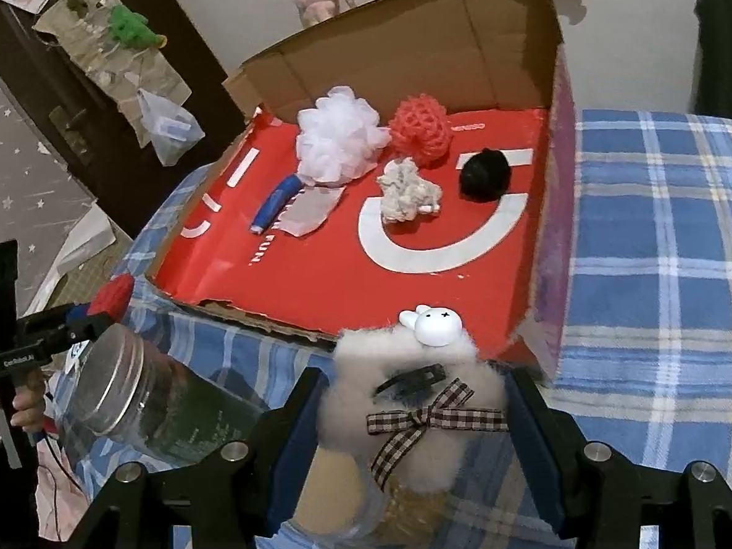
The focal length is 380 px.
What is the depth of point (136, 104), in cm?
102.7
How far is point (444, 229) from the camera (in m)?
0.275
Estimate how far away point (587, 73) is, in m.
0.991
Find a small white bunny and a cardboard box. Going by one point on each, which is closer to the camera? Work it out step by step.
Small white bunny: at (438, 326), depth ~ 12.1 cm
Cardboard box: at (479, 42), depth ~ 28.5 cm
Depths: 12.1 < 28.5
Closer: small white bunny
